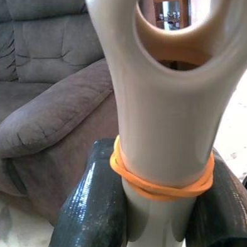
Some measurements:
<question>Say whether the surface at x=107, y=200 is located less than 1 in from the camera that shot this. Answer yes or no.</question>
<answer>no</answer>
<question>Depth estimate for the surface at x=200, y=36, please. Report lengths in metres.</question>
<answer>0.069 m</answer>
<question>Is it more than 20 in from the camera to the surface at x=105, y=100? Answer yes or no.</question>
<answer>yes</answer>
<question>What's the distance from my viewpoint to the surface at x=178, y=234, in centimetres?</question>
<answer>7.5 cm</answer>
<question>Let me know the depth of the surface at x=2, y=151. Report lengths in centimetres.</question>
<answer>77.1 cm</answer>
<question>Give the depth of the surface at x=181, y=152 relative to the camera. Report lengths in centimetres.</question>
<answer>7.4 cm</answer>
